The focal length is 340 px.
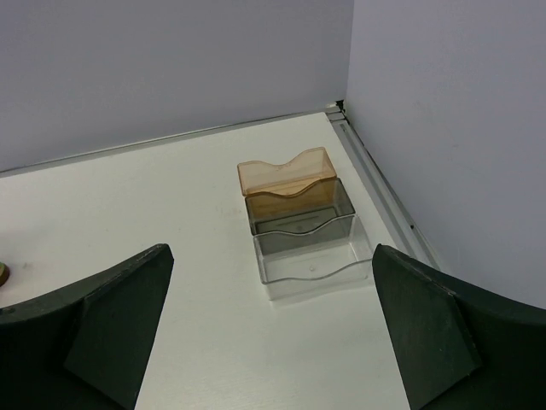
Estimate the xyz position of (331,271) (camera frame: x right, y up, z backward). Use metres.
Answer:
(0.094, -0.103, -0.514)

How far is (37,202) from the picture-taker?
0.668 meters

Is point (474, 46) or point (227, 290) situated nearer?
point (474, 46)

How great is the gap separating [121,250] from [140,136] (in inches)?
12.47

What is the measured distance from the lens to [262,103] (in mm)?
776

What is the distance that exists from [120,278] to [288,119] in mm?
705

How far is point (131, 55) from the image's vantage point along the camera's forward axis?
0.638 m

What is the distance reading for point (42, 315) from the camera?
7.1 cm

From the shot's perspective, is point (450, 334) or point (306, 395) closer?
point (450, 334)

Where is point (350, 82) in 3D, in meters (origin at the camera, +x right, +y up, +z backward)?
(0.182, 0.276, -0.762)

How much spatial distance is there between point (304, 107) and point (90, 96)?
0.466 m

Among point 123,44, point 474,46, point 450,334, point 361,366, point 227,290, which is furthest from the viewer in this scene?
point 123,44

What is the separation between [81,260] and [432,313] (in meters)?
0.605

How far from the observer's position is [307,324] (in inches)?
18.35

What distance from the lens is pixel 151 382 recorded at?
0.435 metres

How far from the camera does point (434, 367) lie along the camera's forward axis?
0.298ft

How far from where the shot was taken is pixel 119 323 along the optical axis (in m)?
0.101

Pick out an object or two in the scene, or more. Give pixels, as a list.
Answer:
- stepped tray [303,225]
